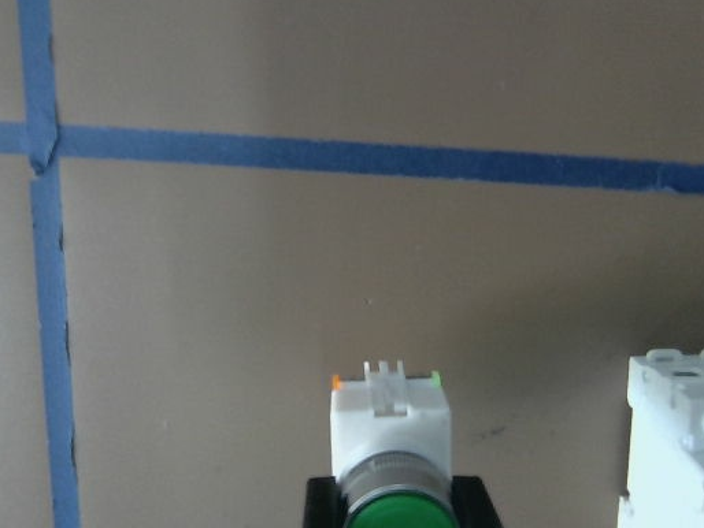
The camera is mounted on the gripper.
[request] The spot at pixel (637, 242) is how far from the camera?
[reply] 204 millimeters.
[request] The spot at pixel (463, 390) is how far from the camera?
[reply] 216 millimeters.
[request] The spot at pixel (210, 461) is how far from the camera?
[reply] 223 millimeters.
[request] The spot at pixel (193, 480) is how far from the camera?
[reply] 225 millimeters.
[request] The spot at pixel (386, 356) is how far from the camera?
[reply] 214 millimeters.
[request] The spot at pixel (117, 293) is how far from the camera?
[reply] 211 millimeters.
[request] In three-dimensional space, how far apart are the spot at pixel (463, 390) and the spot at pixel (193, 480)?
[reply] 102 millimeters.
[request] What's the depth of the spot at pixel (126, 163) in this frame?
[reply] 202 millimeters.
